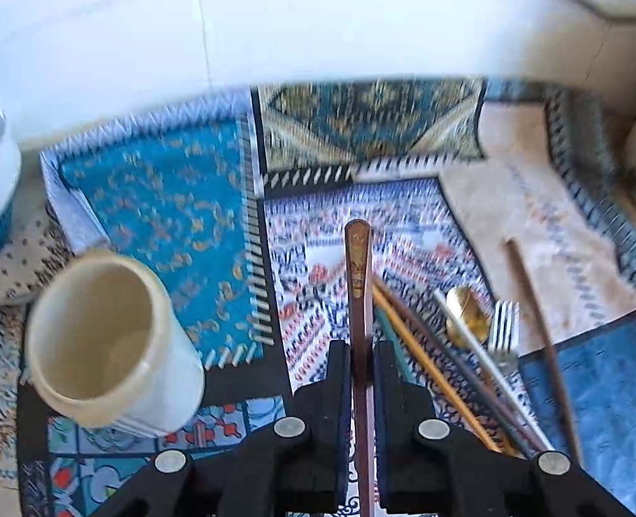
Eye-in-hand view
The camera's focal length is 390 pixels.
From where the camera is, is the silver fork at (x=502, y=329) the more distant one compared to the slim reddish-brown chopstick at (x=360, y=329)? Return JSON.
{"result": true}
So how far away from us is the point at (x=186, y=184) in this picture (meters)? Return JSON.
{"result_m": 0.350}
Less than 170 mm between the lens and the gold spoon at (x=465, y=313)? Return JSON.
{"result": false}
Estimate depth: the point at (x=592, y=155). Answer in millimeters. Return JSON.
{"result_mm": 355}
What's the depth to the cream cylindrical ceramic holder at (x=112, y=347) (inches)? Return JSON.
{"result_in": 8.3}
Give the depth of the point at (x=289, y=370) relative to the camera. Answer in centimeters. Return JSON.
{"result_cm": 25.5}
